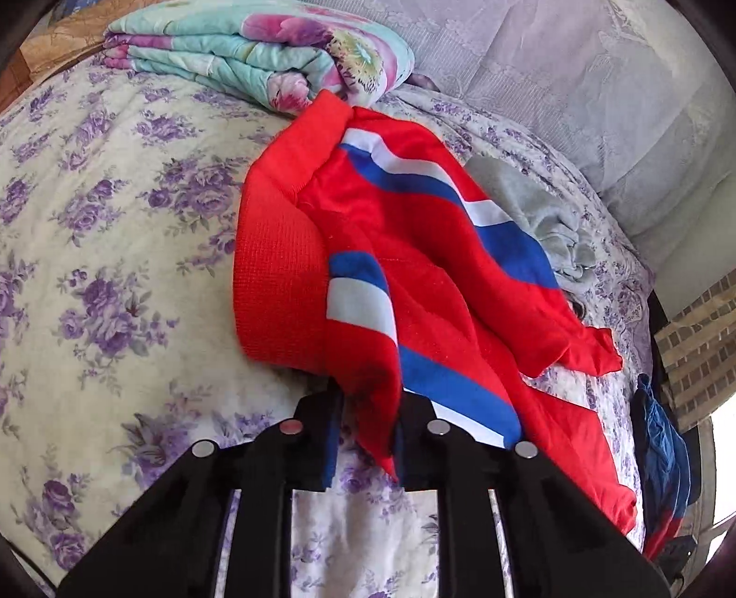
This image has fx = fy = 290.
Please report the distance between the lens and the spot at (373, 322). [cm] It's about 10.5 centimeters away.
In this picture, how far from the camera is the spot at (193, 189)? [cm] That's 14.3 centimeters.
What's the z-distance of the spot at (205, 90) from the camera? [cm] Roughly 21.1 centimeters from the viewpoint.
